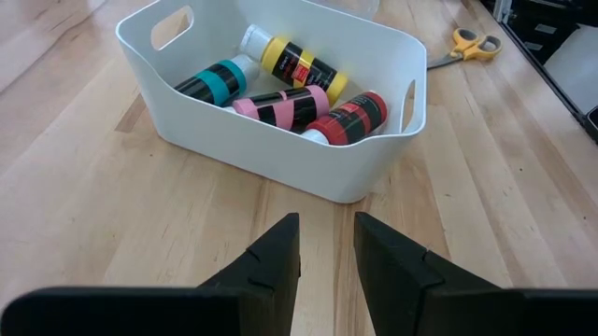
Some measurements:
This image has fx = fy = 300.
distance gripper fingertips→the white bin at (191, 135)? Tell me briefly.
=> 14 centimetres, roughly.
